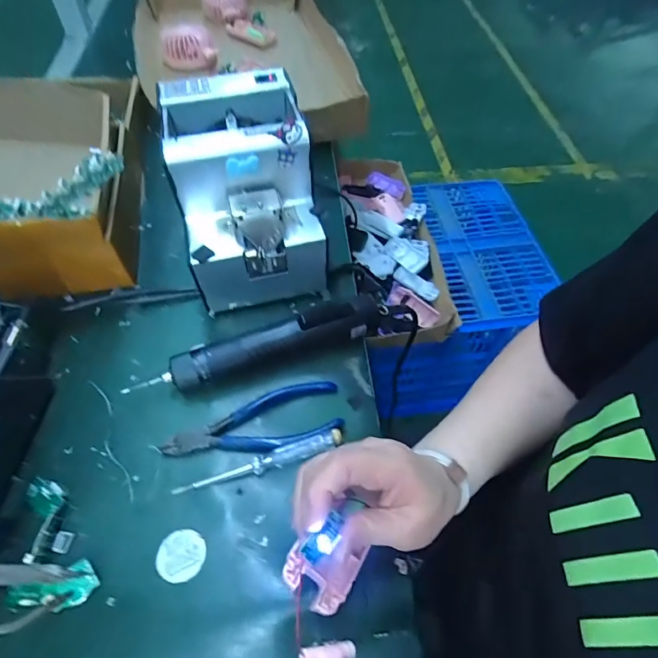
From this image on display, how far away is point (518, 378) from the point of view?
0.387m

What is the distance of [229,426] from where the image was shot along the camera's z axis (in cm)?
36.2

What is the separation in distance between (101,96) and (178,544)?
0.452 metres

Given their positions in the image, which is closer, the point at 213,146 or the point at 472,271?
the point at 213,146

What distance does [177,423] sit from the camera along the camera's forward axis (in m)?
0.363

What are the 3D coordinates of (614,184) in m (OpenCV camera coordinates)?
(1.199, -0.607, 1.759)

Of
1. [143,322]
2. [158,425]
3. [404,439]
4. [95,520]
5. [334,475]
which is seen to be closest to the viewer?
[334,475]

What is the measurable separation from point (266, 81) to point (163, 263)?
215 millimetres

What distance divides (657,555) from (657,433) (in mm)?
56

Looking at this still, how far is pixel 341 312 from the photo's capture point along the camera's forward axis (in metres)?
0.396

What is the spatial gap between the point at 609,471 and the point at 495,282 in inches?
29.08

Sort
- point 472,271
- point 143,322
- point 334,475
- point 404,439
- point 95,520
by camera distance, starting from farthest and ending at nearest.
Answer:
1. point 404,439
2. point 472,271
3. point 143,322
4. point 95,520
5. point 334,475

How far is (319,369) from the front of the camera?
0.403 m

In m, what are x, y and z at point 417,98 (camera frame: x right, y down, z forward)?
(0.434, -1.137, 2.064)

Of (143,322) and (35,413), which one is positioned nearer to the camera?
(35,413)

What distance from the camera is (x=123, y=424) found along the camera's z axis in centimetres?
35.7

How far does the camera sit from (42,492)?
0.315m

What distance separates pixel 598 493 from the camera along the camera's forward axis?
0.224 m

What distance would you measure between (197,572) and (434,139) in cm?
202.0

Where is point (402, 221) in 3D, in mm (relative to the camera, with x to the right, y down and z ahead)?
(163, -237, 923)

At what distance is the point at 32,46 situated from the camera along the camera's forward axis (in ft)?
2.375

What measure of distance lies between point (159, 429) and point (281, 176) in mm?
247
